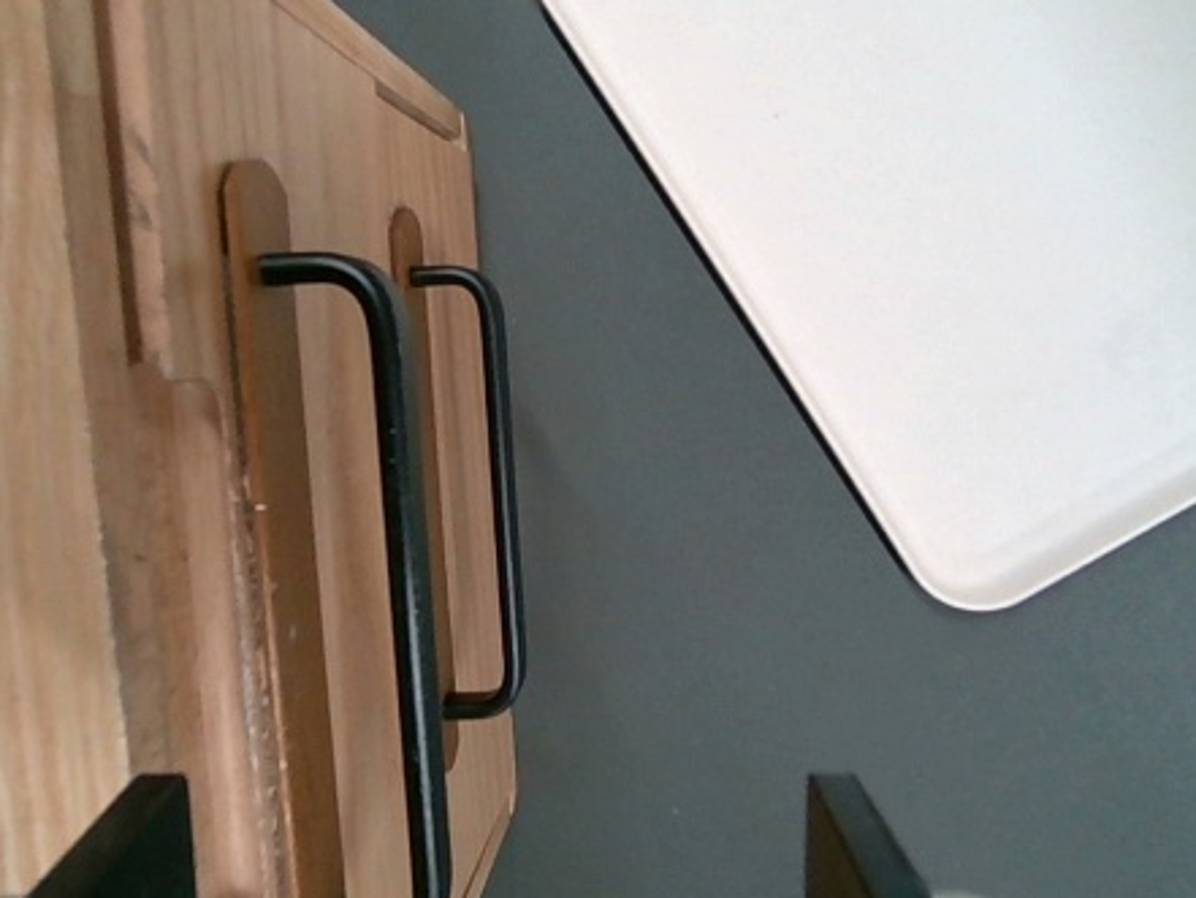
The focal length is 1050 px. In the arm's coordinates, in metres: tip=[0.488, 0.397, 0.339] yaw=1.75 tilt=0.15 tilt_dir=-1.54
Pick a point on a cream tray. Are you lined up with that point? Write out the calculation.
Cream tray: pixel (1004, 137)
Spot straight below the gripper: (643, 466)
Gap right in the image ≈ 0.160 m
Gap up in the image ≈ 0.148 m
Image right, in the arm's axes = (cos(yaw), sin(yaw)) = (cos(1.75), sin(1.75)) = (-0.178, 0.984)
Image up, in the arm's axes = (-sin(yaw), cos(yaw)) = (-0.984, -0.178)
Move = gap right * image right + gap up * image up = 0.160 * (-0.178, 0.984) + 0.148 * (-0.984, -0.178) = (-0.174, 0.131) m
New position = tip + move = (0.488, 0.397) + (-0.174, 0.131) = (0.314, 0.528) m
Length of the move = sqrt((-0.174)^2 + 0.131^2) = 0.218 m
Lined up (within 0.02 m)? 0.218 >= 0.02, so no
